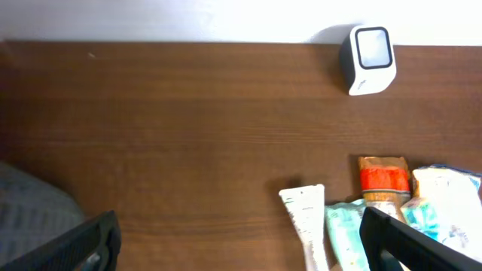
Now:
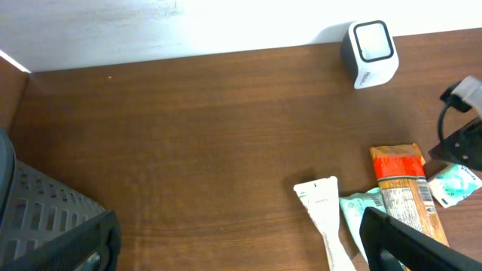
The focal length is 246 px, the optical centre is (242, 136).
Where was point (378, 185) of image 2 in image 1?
[363, 196]
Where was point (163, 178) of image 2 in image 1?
[141, 171]
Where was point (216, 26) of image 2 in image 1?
[212, 13]
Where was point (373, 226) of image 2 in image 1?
on the gripper
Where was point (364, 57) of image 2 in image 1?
[363, 63]
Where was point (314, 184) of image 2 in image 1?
[301, 190]
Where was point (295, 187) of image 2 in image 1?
[281, 191]
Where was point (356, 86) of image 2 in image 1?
[351, 93]
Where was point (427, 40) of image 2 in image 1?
[425, 52]
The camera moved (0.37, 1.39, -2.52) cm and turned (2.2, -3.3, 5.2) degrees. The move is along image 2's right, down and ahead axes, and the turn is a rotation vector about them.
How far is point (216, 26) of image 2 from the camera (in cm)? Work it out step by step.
Same point in image 1: (212, 13)
Lens distortion: small
Without the rotation = (212, 13) rotated by (-2.2, 3.3, -5.2) degrees = (216, 28)
Disparity in y = 28 − 26 = 2 px, too small to triangulate
Estimated depth ≈ 54.6 cm
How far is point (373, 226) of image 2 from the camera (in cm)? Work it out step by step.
Same point in image 1: it moves with the camera, so can't triangulate
Estimated depth ≈ 8.6 cm
